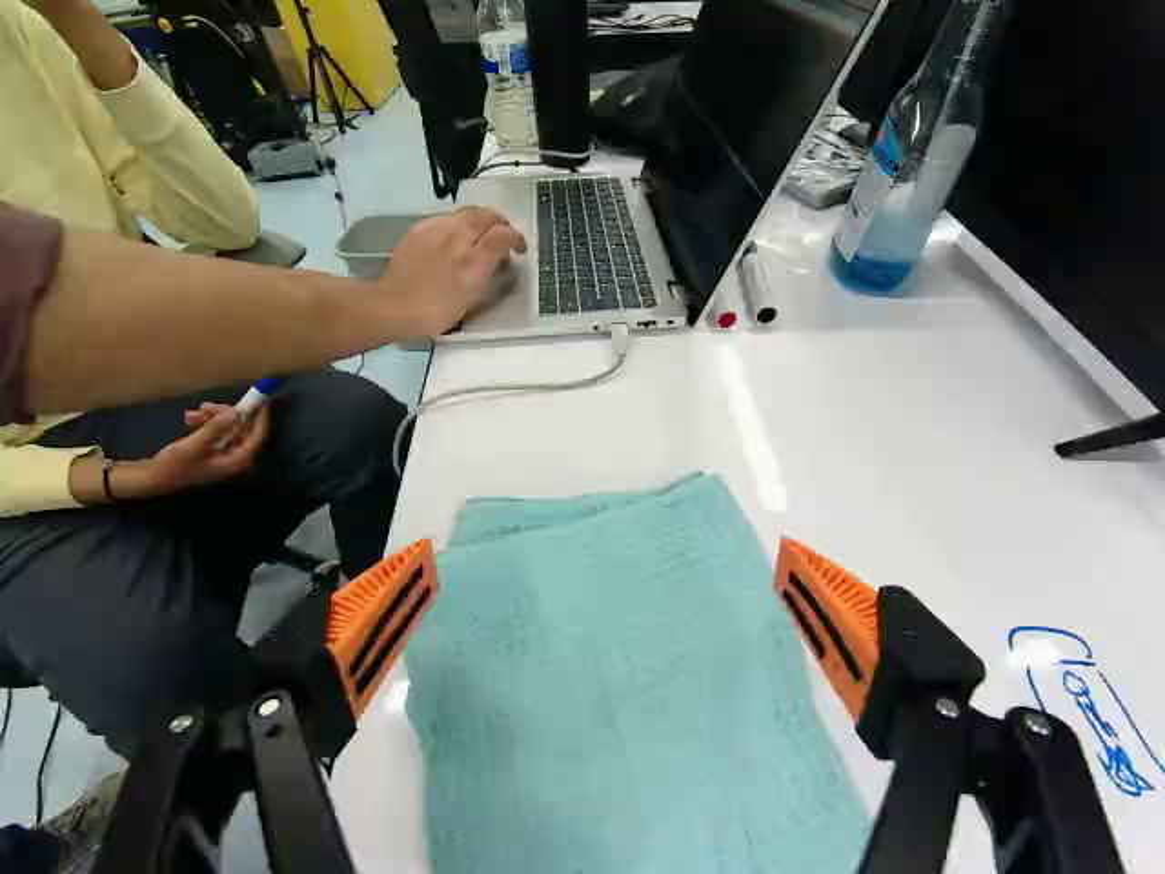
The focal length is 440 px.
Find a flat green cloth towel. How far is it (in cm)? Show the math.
Location: (610, 700)
Endpoints: (409, 715), (807, 669)
Size in pixels = sqrt((807 - 409)^2 + (715 - 669)^2) = 401 px
Real size ≈ 18.3 cm
Distance from the camera = focal length * real size / size in pixels = 440 * 18.3 / 401 = 20.1 cm
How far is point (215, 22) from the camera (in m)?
2.172
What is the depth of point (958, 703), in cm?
10.2
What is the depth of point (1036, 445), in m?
0.298
